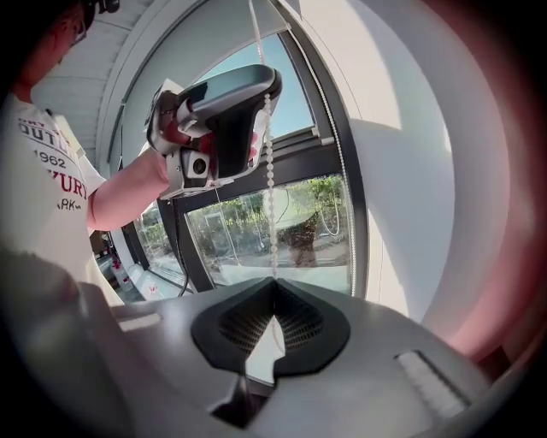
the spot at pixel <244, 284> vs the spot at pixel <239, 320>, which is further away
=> The spot at pixel <244, 284> is further away.
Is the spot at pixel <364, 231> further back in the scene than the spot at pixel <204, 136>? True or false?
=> True
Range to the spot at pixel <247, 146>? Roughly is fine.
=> It's 12 cm away.
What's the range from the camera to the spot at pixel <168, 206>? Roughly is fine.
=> 60 cm or so.
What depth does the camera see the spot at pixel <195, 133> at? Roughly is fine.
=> The depth is 11 cm.
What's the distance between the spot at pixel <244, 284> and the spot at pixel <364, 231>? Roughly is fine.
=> 33 cm or so.
